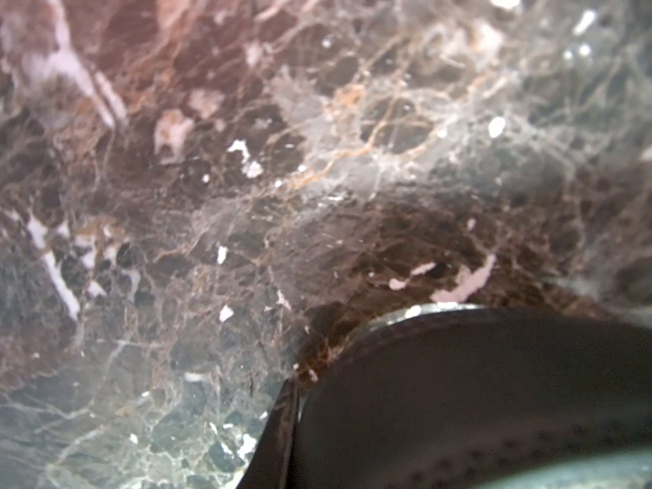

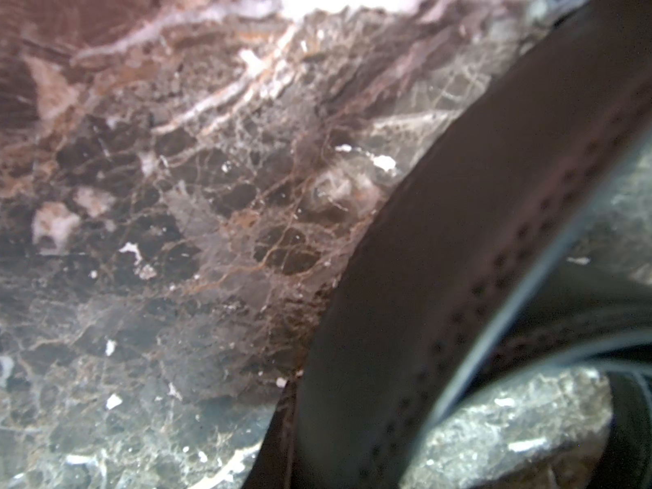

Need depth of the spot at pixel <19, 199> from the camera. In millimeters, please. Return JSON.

{"result_mm": 73}

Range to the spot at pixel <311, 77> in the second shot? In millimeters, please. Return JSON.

{"result_mm": 67}

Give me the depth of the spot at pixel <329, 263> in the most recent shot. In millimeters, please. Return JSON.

{"result_mm": 80}

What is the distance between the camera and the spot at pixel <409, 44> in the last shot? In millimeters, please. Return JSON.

{"result_mm": 66}

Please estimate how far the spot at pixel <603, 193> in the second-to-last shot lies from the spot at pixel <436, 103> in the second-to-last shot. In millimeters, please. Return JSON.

{"result_mm": 47}

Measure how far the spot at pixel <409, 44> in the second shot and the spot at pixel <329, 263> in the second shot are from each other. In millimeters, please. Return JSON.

{"result_mm": 55}

